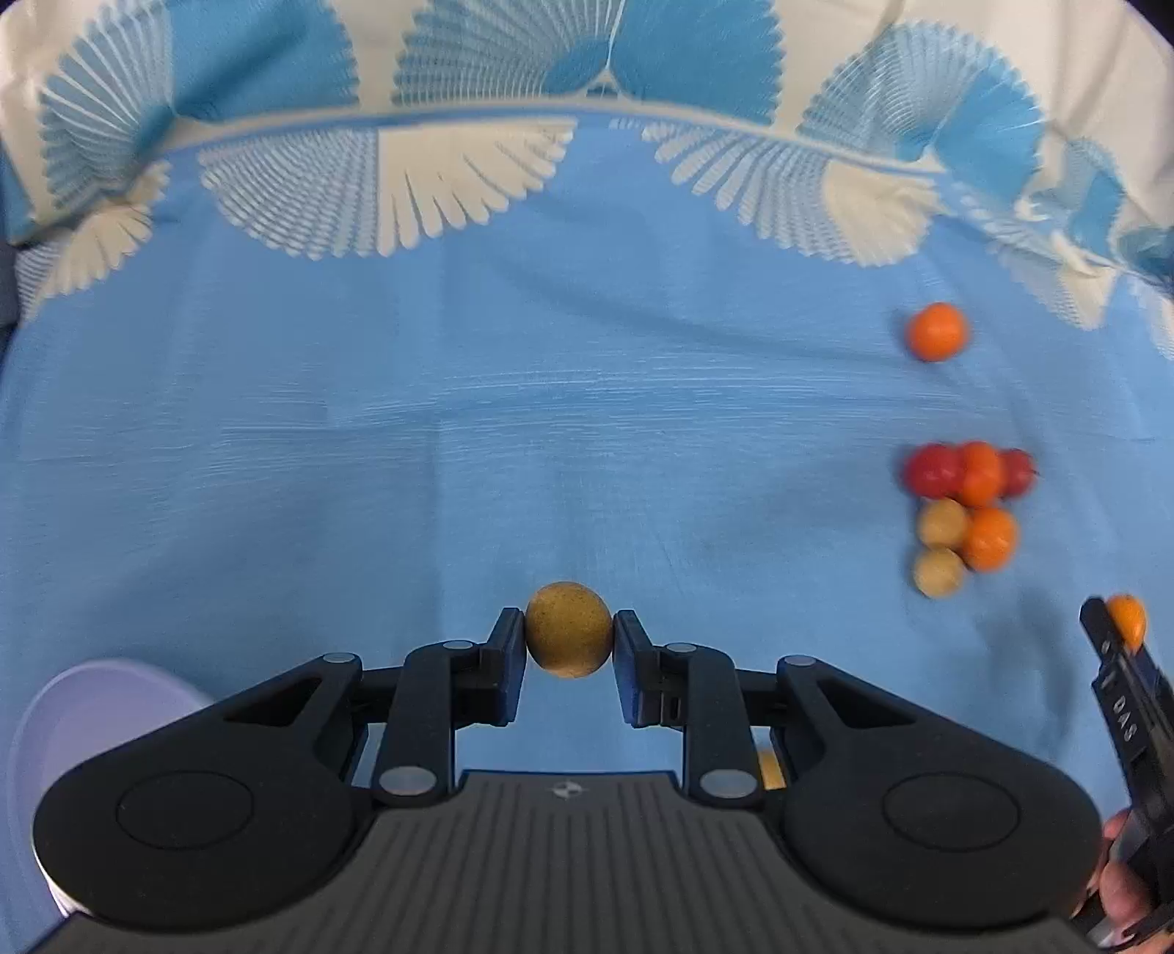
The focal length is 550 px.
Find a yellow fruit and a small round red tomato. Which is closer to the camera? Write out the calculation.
Yellow fruit: at (569, 621), depth: about 13.0 cm
Small round red tomato: at (935, 465), depth: about 23.6 cm
Depths: 13.0 < 23.6
Answer: yellow fruit
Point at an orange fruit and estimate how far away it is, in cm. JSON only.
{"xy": [939, 332], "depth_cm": 25.4}
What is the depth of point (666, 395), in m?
0.252
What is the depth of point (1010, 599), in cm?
22.8
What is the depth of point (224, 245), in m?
0.256
